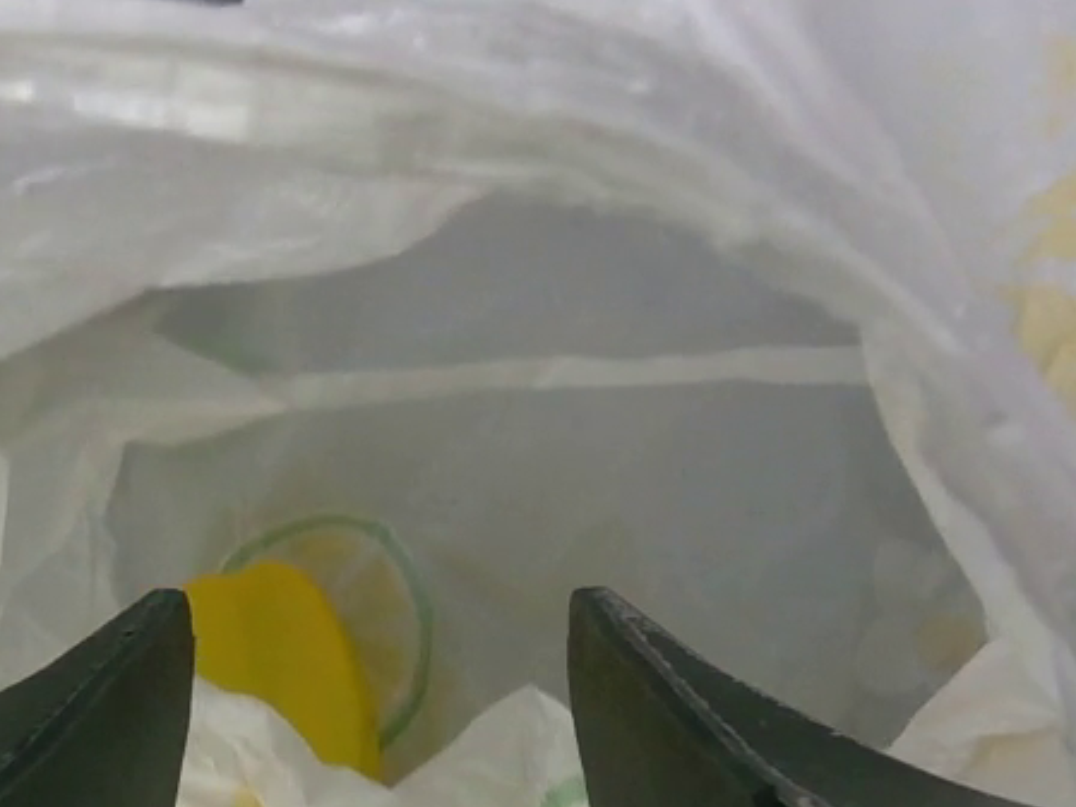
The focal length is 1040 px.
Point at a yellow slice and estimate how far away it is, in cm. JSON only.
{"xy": [277, 656], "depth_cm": 23.3}
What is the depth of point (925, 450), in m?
0.211
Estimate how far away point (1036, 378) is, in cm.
21.2
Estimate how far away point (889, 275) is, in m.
0.221
